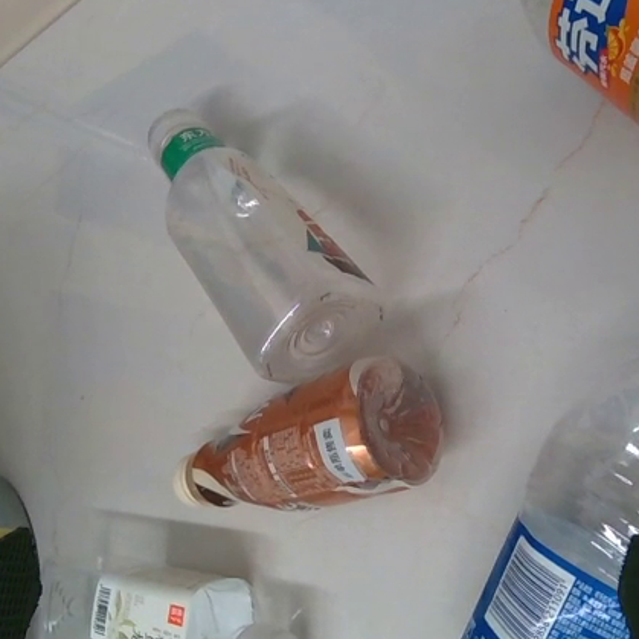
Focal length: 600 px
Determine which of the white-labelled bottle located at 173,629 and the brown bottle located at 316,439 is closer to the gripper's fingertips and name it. the brown bottle
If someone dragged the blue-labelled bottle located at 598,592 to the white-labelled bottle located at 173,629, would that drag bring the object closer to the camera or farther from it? farther
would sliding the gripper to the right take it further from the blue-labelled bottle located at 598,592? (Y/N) N
